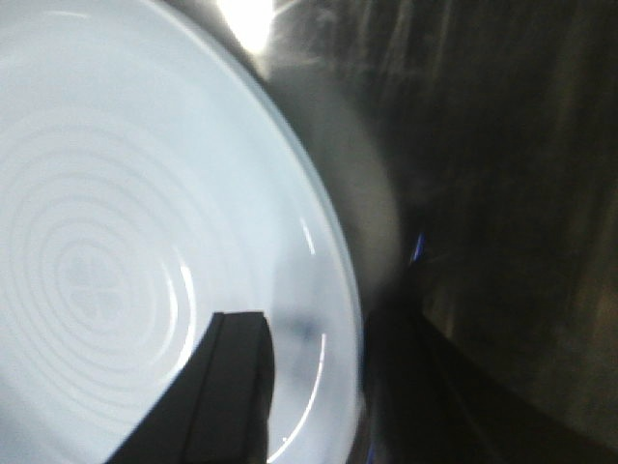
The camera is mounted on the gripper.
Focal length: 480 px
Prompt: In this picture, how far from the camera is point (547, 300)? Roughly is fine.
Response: ~107 millimetres

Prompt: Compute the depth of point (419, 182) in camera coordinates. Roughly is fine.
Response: ~111 millimetres

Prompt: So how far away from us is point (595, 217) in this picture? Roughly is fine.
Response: ~100 millimetres

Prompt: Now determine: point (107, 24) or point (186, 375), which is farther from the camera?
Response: Point (107, 24)

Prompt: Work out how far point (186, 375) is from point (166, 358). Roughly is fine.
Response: ~73 millimetres

